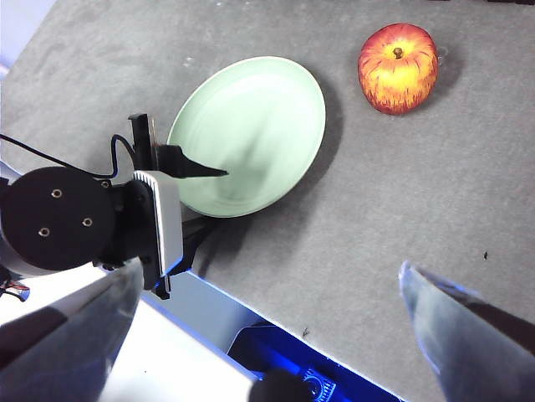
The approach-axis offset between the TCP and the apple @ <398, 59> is 23.2 cm.
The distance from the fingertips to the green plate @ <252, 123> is 33.9 cm.
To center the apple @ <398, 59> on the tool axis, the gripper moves 10.8 cm right and 6.7 cm up.
